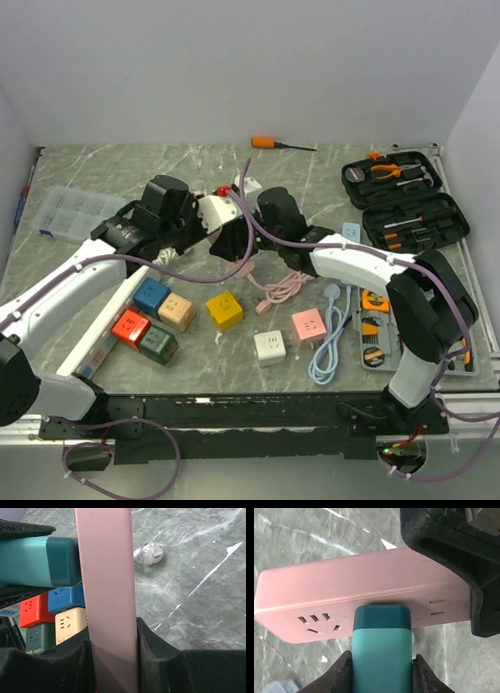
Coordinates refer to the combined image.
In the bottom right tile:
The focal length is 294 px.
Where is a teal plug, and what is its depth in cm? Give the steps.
Position in the image: (382, 659)
Opposite edges: (352, 658), (412, 658)
Apparent size = 412 - 352 = 60 px
Physical size ~ 2.5 cm
Distance from the camera = focal length * physical size / apparent size = 294 * 2.5 / 60 = 12.2 cm
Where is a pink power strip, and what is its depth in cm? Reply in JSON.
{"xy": [350, 598], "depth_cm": 12.5}
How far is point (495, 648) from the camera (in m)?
0.30
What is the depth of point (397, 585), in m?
0.12
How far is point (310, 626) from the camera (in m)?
0.14
